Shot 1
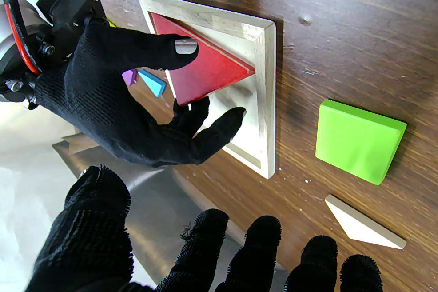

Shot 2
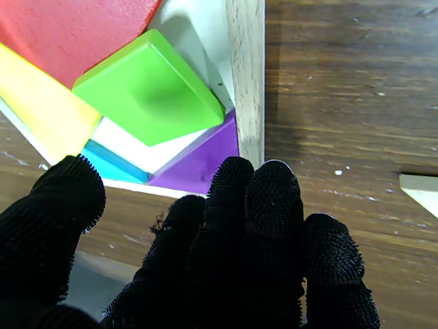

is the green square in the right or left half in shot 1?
right
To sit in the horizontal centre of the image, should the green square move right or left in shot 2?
right
